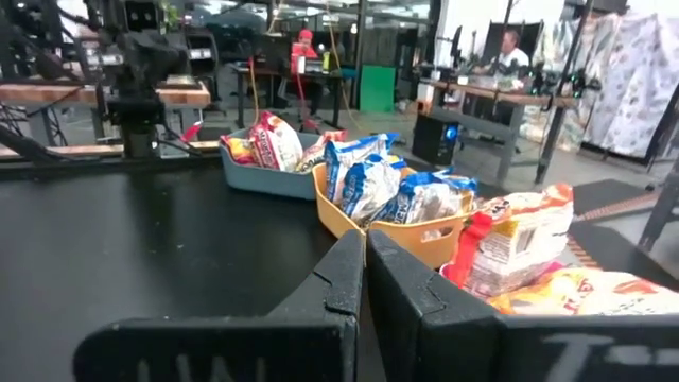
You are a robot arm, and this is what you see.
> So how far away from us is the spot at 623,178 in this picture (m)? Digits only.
3.50
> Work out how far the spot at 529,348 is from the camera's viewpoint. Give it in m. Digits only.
0.04
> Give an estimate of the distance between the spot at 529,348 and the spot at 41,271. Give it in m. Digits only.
0.49
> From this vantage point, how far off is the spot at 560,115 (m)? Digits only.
3.16
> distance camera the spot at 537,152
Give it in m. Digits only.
3.57
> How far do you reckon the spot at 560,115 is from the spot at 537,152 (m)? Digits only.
0.50
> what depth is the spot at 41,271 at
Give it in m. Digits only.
0.38
